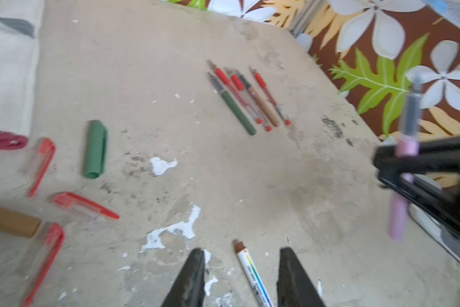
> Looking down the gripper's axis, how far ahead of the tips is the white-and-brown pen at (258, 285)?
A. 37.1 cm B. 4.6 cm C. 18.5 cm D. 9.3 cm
D. 9.3 cm
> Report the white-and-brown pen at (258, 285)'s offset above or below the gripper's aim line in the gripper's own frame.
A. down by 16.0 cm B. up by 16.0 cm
A. down by 16.0 cm
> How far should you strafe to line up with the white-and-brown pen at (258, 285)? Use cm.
right by 1.6 cm
